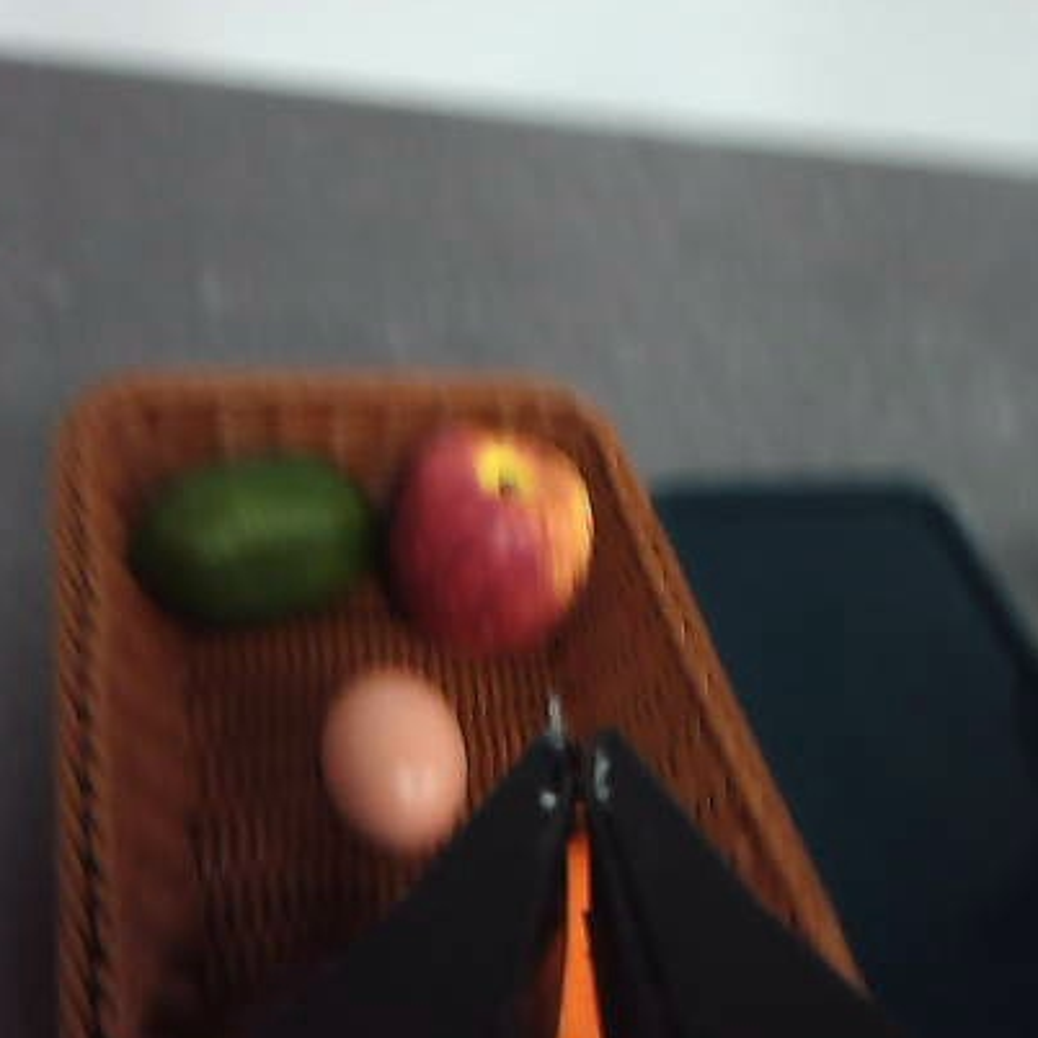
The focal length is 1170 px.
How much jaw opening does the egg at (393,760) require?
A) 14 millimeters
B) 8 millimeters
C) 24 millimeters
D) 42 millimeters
D
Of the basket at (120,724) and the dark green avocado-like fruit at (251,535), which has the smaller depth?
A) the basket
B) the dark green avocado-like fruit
A
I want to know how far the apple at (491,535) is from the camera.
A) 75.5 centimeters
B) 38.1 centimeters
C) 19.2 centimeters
B
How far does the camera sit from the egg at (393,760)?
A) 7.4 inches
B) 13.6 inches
B
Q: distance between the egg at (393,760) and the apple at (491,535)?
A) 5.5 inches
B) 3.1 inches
B
